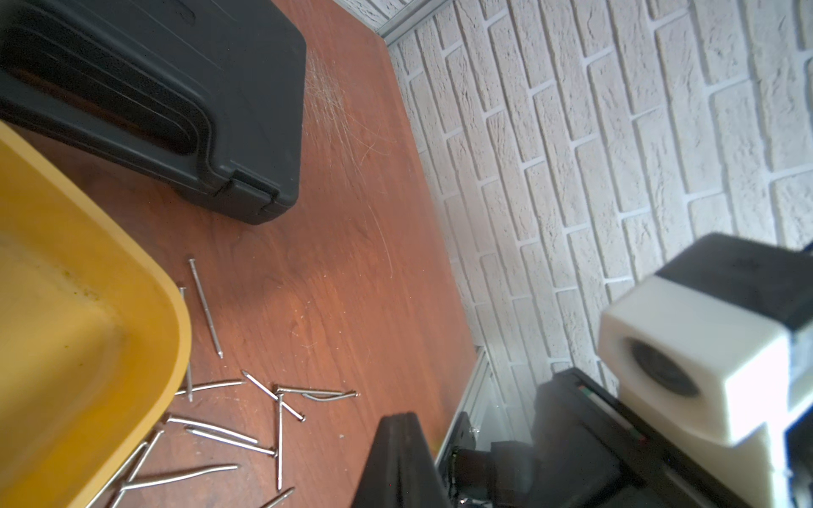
<question>What tool-frame translation puts the tip on the black case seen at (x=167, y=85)?</question>
<answer>left by 5.5 in, then up by 3.9 in, then forward by 5.4 in</answer>
<question>Please say if the shallow yellow plastic storage box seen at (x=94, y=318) is on the left or right of the tool.</question>
<answer>left</answer>
<question>find the forward offset of the shallow yellow plastic storage box from the fingertips along the gripper's axis</question>
<answer>roughly 2.8 in</answer>
